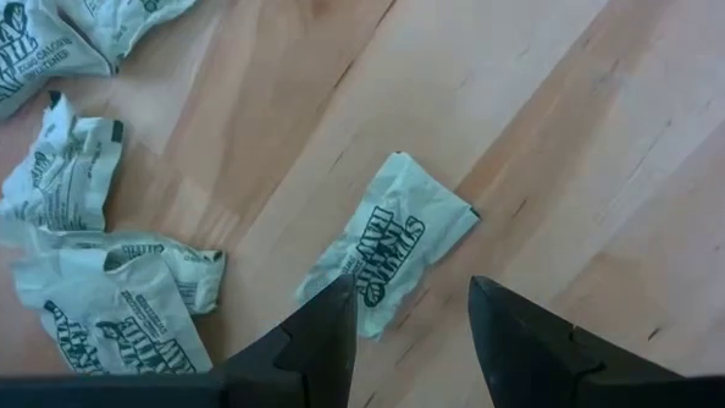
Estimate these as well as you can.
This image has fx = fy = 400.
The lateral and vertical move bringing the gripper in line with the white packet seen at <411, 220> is 0.0cm to the left and 1.6cm up.
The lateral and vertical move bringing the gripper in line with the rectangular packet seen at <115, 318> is 9.2cm to the left and 1.4cm down.
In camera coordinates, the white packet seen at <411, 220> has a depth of 11.7cm.
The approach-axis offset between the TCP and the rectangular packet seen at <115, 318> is 0.8cm.
